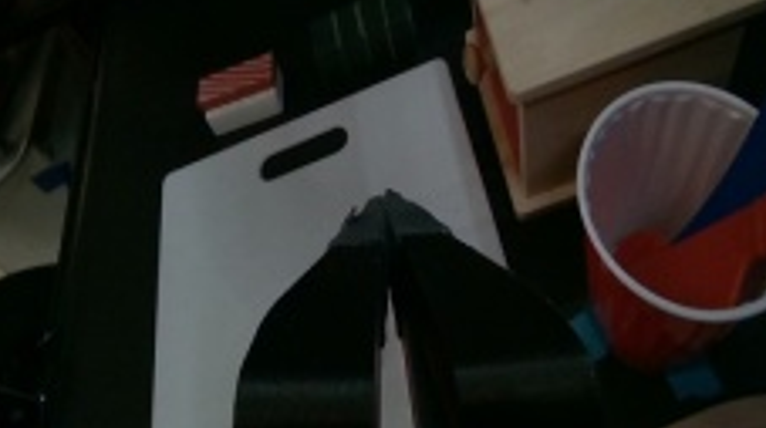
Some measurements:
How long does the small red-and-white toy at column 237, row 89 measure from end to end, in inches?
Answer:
3
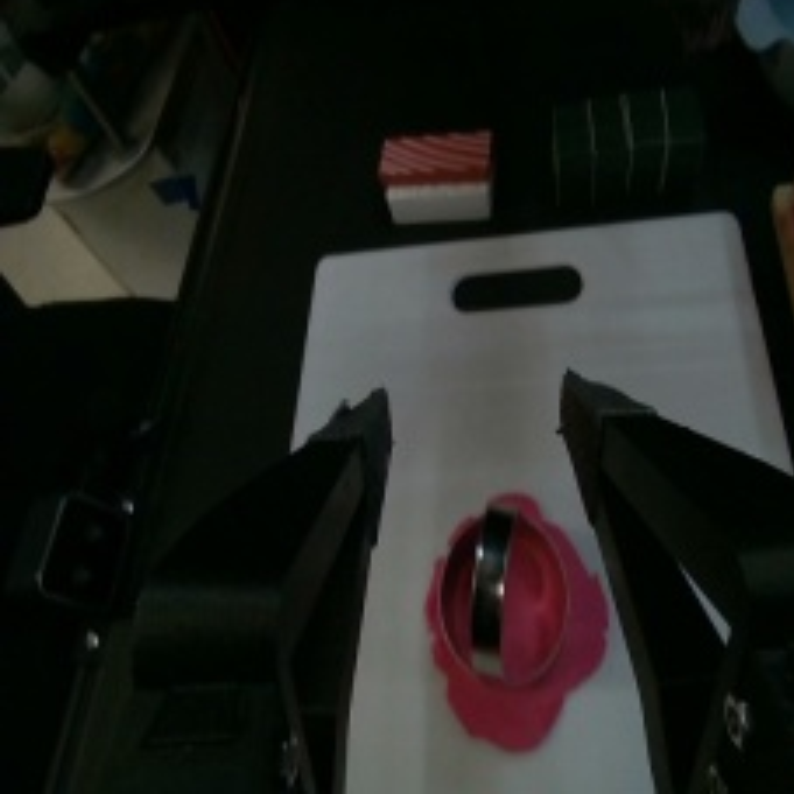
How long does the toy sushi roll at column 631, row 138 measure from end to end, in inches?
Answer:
3
